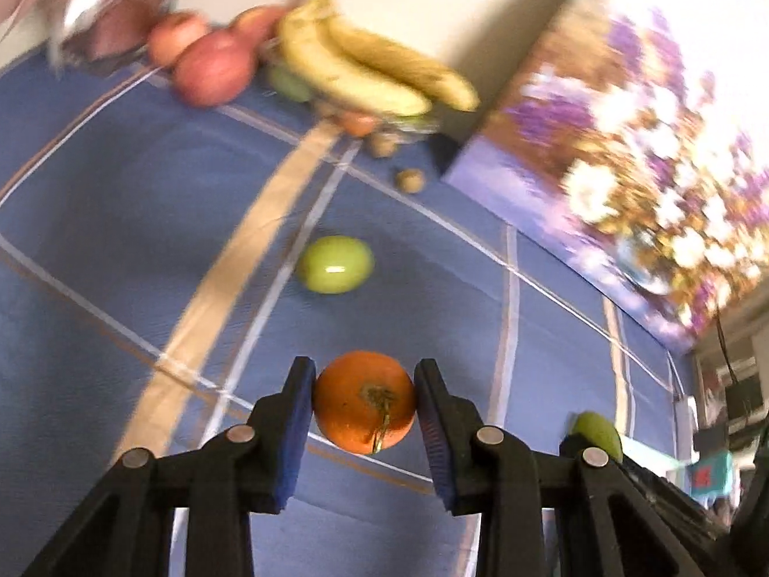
To bring the painting horizontally closer to the small yellow-green round fruit at x=333, y=264, is moving it rightward in the image the wrong way?
1: yes
2: no
1
If the arm must approach the small yellow-green round fruit at x=333, y=264 from the side without crossing over the painting in the image, should it come from the left or right?
1: right
2: left
2
If the image is revealed gradually from the bottom up, which of the small yellow-green round fruit at x=333, y=264 or the painting appears first?
1: the small yellow-green round fruit
2: the painting
1
Scanning the photo from top to bottom, do you reach the small yellow-green round fruit at x=333, y=264 after the painting?
1: yes
2: no
1
